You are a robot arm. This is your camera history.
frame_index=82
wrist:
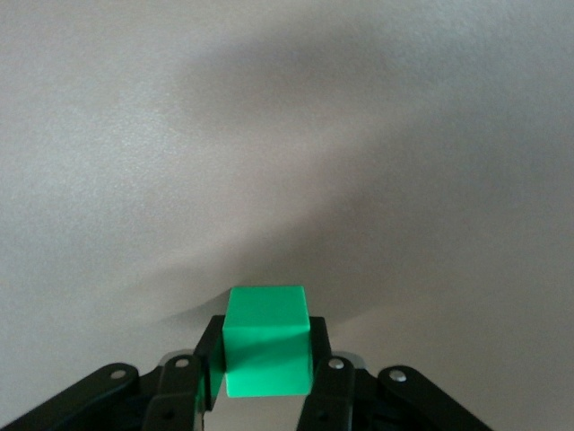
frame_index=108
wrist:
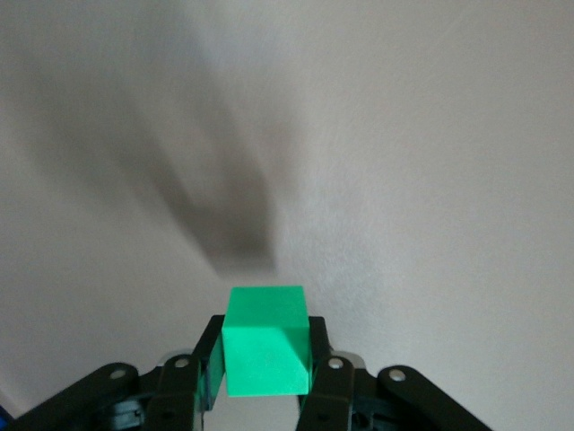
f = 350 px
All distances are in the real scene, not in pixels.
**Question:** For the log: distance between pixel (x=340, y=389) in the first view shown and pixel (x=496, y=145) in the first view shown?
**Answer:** About 126 millimeters, straight-line.

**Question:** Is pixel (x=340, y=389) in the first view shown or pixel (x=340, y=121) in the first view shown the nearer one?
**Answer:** It looks like pixel (x=340, y=389) in the first view shown is nearer.

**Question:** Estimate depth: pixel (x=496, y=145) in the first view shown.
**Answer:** It's 155 millimeters away.

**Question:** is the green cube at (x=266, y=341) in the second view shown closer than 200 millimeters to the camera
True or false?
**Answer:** true

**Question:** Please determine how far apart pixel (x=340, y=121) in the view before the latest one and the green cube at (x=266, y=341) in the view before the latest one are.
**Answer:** The distance is about 96 millimeters.

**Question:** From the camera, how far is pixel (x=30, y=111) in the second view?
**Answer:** The camera is 164 millimeters from pixel (x=30, y=111) in the second view.

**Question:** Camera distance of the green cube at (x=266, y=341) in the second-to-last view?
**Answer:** Maybe 139 millimeters.

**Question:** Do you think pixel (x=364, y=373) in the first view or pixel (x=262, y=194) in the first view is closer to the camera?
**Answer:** The nearer one is pixel (x=364, y=373) in the first view.

